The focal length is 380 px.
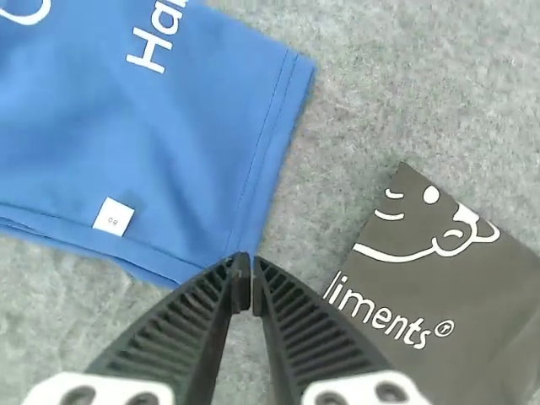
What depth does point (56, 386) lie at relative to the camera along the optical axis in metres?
0.07

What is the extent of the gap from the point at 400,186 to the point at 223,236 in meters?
0.11

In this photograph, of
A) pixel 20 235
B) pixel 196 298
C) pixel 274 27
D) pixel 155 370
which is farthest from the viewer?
pixel 274 27

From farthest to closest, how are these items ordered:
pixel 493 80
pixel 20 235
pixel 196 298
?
pixel 493 80
pixel 20 235
pixel 196 298

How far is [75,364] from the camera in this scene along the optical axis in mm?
205

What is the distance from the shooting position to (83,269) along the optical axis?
8.03 inches

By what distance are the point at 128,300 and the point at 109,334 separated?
2.1 centimetres

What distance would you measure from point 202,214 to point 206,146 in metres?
0.04

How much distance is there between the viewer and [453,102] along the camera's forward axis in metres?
0.25

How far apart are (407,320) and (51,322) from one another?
198mm

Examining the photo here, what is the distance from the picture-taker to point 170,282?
212 mm

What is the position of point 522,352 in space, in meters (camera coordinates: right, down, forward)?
(0.151, 0.092, 0.235)

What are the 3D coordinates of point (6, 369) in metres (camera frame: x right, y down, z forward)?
(-0.142, 0.087, 0.197)

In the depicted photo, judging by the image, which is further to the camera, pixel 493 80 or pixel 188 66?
pixel 493 80

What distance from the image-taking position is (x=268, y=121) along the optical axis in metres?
0.22

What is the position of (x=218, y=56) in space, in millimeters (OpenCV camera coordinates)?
(-34, -83, 215)

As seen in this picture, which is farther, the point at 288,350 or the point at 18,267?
the point at 18,267

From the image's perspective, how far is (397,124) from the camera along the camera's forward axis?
242 mm

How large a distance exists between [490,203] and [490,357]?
99 millimetres

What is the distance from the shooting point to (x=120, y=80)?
0.20 meters

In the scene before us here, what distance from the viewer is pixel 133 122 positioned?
0.21 m

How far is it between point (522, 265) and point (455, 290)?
0.163 ft

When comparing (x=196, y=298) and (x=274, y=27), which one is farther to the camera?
(x=274, y=27)
